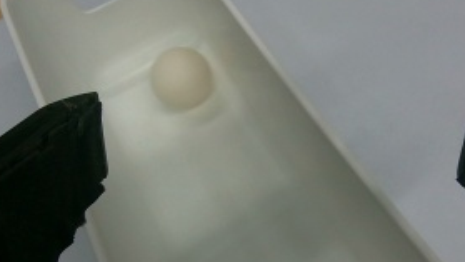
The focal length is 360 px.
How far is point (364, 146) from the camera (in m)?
0.229
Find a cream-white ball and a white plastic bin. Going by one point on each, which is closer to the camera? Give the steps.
Cream-white ball: pixel (180, 72), depth ~ 24.1 cm
White plastic bin: pixel (237, 211), depth ~ 21.8 cm
Compare the depths: 21.8 < 24.1
Answer: white plastic bin
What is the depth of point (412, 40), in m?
0.259
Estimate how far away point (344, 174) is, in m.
0.143
